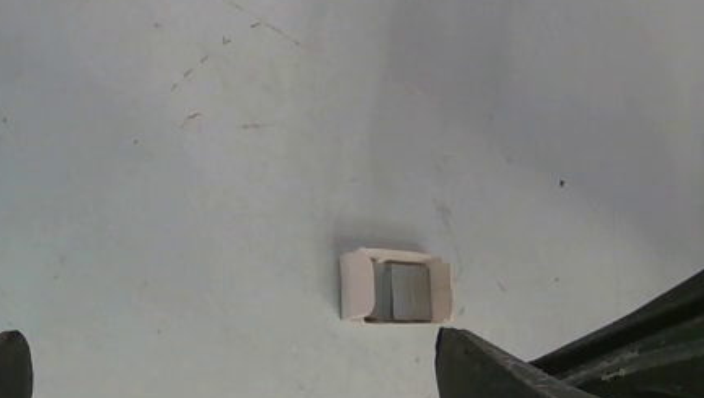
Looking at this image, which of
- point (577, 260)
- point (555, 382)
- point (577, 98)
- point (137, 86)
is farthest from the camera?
point (577, 98)

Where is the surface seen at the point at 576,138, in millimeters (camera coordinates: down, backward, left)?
(-37, -477, -139)

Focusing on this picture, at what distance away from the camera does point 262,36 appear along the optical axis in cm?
31.6

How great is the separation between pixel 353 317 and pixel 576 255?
0.197 m

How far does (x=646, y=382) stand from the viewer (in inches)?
8.45

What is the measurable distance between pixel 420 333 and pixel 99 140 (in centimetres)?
18.0

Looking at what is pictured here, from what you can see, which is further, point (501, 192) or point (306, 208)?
point (501, 192)

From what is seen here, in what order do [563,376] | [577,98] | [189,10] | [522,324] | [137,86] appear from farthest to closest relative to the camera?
1. [577,98]
2. [522,324]
3. [189,10]
4. [137,86]
5. [563,376]

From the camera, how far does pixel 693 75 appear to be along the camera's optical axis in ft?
2.013

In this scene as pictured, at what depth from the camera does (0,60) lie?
0.761ft

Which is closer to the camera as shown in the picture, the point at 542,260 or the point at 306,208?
the point at 306,208

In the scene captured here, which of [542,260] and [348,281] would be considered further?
[542,260]

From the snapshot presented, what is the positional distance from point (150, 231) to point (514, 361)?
0.554 ft

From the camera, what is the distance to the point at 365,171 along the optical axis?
13.48 inches

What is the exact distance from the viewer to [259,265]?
0.289m

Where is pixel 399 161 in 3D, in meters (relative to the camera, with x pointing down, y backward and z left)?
(-0.018, -0.360, -0.022)

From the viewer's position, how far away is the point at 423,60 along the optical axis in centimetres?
39.0

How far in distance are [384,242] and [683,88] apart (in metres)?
0.365

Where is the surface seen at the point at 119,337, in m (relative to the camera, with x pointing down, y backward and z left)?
(0.050, -0.240, 0.084)

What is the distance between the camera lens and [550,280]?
0.428 meters

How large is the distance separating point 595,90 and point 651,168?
0.077m

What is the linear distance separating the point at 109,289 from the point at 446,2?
0.857ft

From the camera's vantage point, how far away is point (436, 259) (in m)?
0.342
